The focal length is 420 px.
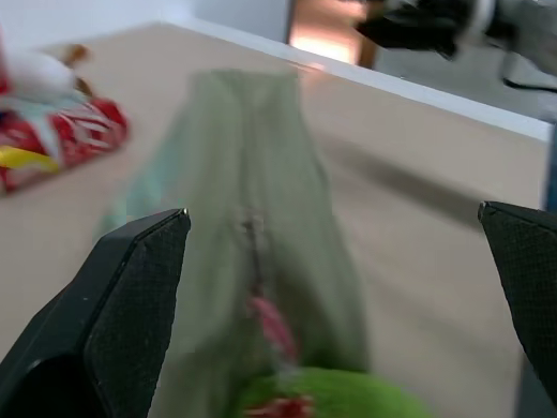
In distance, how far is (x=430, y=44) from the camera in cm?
33.1

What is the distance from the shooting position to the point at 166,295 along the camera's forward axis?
8.8 cm

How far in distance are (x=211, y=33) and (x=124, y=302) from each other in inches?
34.83

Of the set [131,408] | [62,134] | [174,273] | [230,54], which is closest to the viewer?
[131,408]

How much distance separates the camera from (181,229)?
10.1 centimetres

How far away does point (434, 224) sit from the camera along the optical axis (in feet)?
1.385

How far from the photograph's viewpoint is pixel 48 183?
1.366 feet

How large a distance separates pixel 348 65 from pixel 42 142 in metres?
0.570

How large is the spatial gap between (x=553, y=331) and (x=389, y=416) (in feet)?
0.475

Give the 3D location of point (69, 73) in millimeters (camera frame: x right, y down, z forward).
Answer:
(-246, -160, 501)

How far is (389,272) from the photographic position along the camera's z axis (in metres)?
0.361

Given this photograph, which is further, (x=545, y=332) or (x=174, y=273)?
(x=174, y=273)

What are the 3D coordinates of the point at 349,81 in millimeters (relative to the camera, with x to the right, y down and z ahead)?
(126, -226, 739)

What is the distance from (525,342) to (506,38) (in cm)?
32.8

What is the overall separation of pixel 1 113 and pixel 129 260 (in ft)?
1.433

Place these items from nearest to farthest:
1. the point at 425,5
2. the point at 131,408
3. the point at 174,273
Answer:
the point at 131,408 < the point at 174,273 < the point at 425,5

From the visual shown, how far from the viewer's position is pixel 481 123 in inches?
25.28

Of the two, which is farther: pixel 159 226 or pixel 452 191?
pixel 452 191

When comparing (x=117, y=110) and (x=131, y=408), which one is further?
(x=117, y=110)

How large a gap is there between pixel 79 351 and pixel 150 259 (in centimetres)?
2.5

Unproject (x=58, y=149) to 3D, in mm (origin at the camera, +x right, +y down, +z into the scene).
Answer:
(-209, -57, 407)

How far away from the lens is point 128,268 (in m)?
0.071

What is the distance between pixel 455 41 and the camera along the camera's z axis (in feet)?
1.066
